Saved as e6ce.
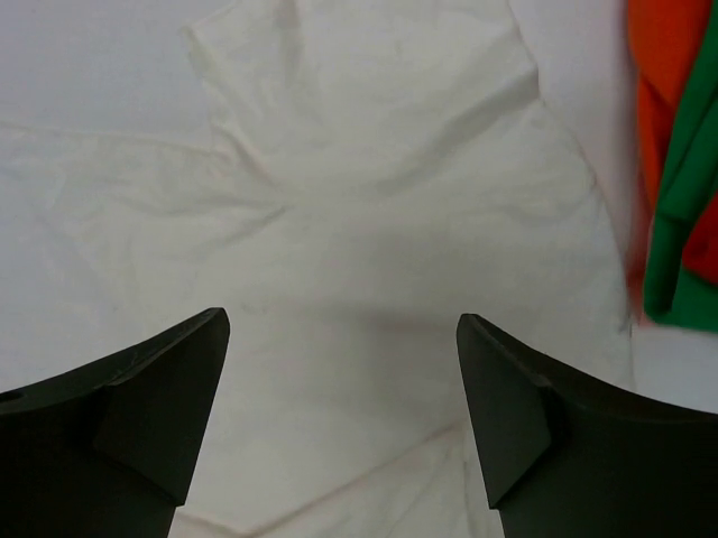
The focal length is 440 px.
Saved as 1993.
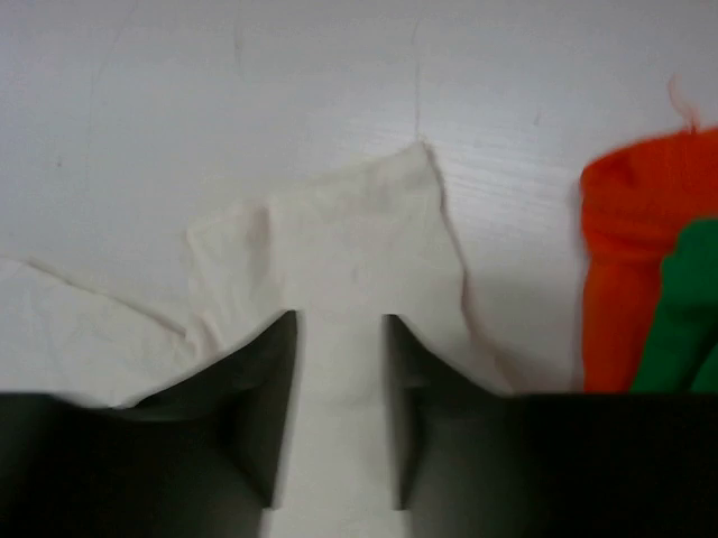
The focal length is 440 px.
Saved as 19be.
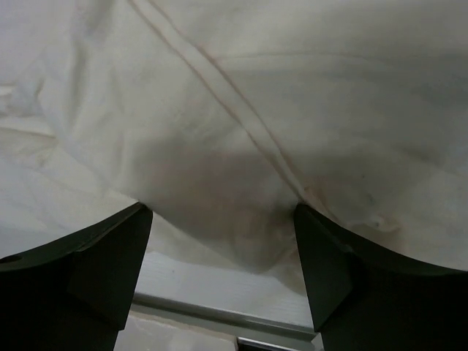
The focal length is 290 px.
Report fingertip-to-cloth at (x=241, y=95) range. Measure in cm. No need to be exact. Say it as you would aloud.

Six centimetres.

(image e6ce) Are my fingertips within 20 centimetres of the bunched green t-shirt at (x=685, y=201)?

Yes.

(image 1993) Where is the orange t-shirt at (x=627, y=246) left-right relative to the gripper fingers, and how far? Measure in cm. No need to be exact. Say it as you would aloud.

Twelve centimetres right.

